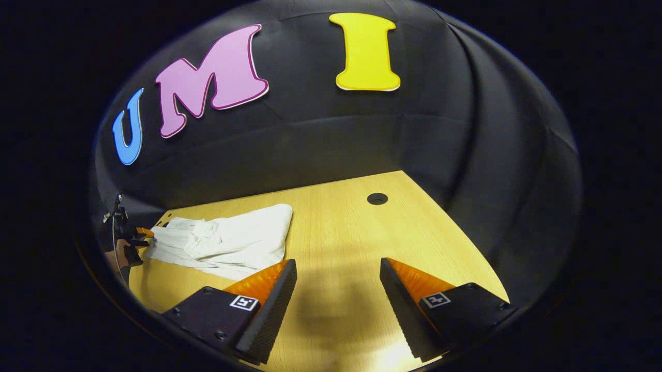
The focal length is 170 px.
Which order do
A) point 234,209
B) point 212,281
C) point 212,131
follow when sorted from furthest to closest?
point 234,209
point 212,131
point 212,281

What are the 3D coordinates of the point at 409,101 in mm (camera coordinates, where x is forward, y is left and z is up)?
(373, -223, 290)

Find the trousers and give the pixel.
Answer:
(227, 240)

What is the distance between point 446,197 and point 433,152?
19.9 centimetres

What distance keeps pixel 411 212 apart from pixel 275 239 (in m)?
0.313

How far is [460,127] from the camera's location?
36.9cm

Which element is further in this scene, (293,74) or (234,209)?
(234,209)

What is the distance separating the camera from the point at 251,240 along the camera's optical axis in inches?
11.95

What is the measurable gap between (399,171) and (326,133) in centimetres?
29.6

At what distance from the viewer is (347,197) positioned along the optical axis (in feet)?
1.498

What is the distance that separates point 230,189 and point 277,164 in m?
0.201

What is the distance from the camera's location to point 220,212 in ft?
1.523

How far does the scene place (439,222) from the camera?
30.8cm

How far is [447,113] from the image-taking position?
37.1cm

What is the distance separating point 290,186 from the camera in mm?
518

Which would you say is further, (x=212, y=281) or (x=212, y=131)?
(x=212, y=131)

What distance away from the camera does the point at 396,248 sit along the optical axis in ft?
0.917

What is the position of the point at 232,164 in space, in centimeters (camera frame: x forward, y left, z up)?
(41.3, 28.8, 8.6)
